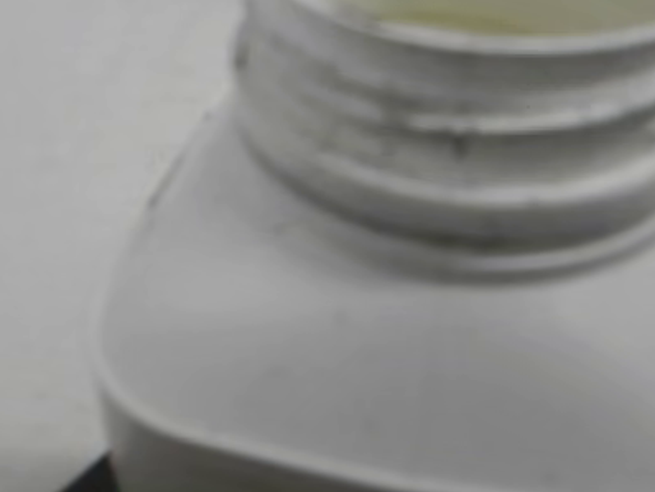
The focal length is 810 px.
the surface at [61, 400] / the surface at [27, 91] distance (centimetres): 12
real distance the surface at [30, 18] to the surface at [112, 163] (centimetres): 10
camera range to the surface at [27, 91] (centimetres): 26
the surface at [30, 18] depth (from camera) (centimetres): 29
depth at the surface at [71, 297] (centimetres): 19
nearest to cam (the surface at [22, 4]|the surface at [61, 400]): surface at [61, 400]
